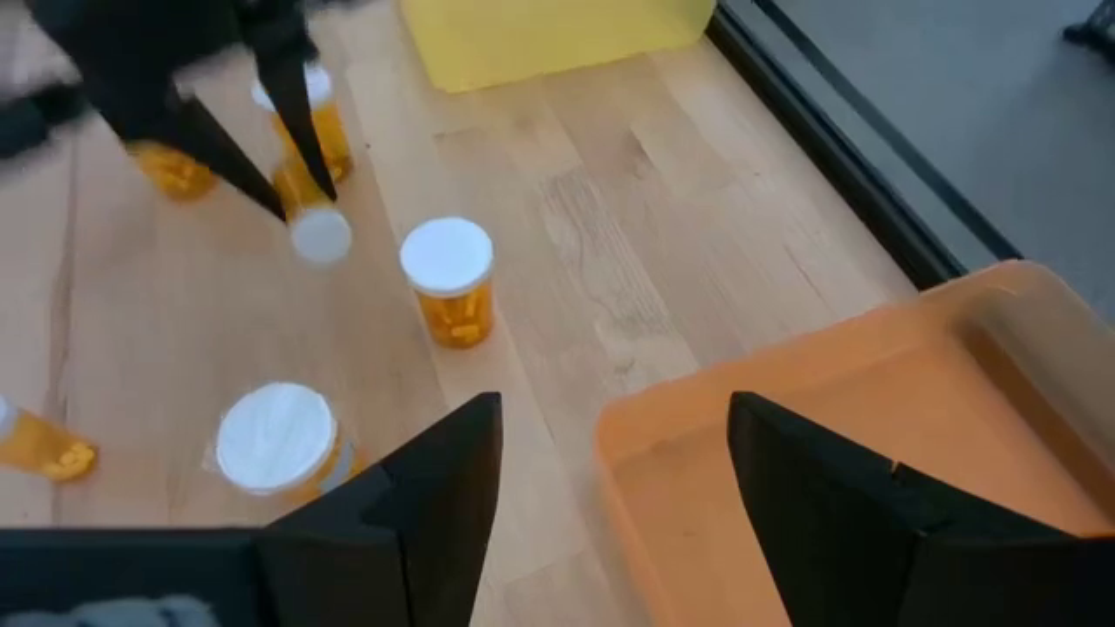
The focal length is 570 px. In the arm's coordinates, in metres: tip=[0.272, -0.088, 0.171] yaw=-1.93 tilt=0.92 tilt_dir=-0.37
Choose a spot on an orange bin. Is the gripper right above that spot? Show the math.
Orange bin: pixel (962, 380)
Going straight down, the gripper lands at: (574, 565)
Error right in the picture ≈ 0.223 m
Error up in the picture ≈ 0.099 m
Picture right, in the arm's axes = (cos(yaw), sin(yaw)) = (cos(-1.93), sin(-1.93)) = (-0.352, -0.936)
Picture up, in the arm's axes = (-sin(yaw), cos(yaw)) = (0.936, -0.352)
Move = error right × picture right + error up × picture up = 0.223 × (-0.352, -0.936) + 0.099 × (0.936, -0.352) = (0.014, -0.244) m
New position = tip + move = (0.272, -0.088) + (0.014, -0.244) = (0.286, -0.332) m
Distance to move = √(0.014² + (-0.244)²) = 0.244 m
Lined up (within 0.02 m)? 0.244 ≥ 0.02, so no
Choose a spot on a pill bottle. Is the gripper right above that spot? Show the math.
Pill bottle: pixel (446, 255)
Going straight down, the gripper lands at: (574, 565)
Error right in the picture ≈ -0.063 m
Error up in the picture ≈ 0.128 m
Picture right, in the arm's axes = (cos(yaw), sin(yaw)) = (cos(-1.93), sin(-1.93)) = (-0.352, -0.936)
Picture up, in the arm's axes = (-sin(yaw), cos(yaw)) = (0.936, -0.352)
Move = error right × picture right + error up × picture up = -0.063 × (-0.352, -0.936) + 0.128 × (0.936, -0.352) = (0.142, 0.014) m
New position = tip + move = (0.272, -0.088) + (0.142, 0.014) = (0.414, -0.074) m
Distance to move = √(0.142² + 0.014²) = 0.143 m
Lined up (within 0.02 m)? 0.143 ≥ 0.02, so no
